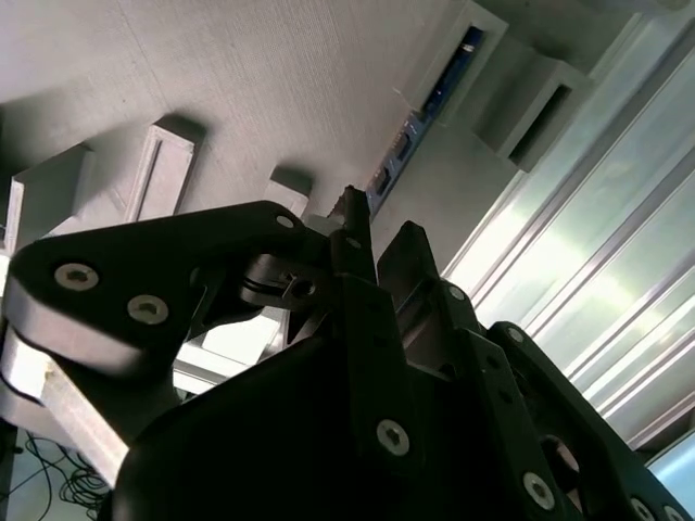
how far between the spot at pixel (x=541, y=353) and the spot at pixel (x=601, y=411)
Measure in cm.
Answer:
18.7 cm
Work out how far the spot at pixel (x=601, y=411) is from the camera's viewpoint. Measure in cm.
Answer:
26.0 cm
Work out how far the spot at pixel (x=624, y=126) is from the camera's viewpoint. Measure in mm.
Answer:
172 mm
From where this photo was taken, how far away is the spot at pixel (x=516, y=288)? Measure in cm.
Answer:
21.3 cm
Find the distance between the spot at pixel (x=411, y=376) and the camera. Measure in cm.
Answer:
8.9 cm
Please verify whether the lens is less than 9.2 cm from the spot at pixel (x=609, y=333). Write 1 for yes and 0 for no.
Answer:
0
